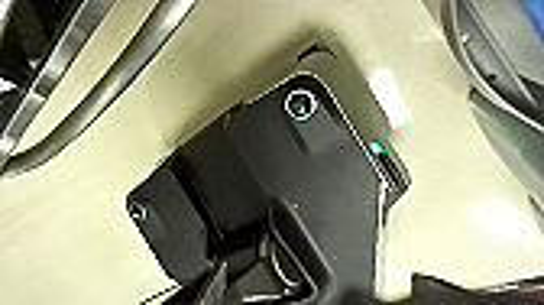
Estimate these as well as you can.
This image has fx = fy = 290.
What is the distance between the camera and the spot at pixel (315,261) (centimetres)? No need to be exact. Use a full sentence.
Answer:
The spot at pixel (315,261) lies at roughly 59 centimetres from the camera.
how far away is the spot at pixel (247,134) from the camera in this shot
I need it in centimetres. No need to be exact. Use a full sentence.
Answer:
The depth of the spot at pixel (247,134) is 59 centimetres.
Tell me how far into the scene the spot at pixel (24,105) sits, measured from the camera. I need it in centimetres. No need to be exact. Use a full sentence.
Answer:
The distance from the camera to the spot at pixel (24,105) is 39 centimetres.
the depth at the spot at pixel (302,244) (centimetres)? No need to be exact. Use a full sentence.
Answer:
From where the picture was taken, the spot at pixel (302,244) is about 60 centimetres away.
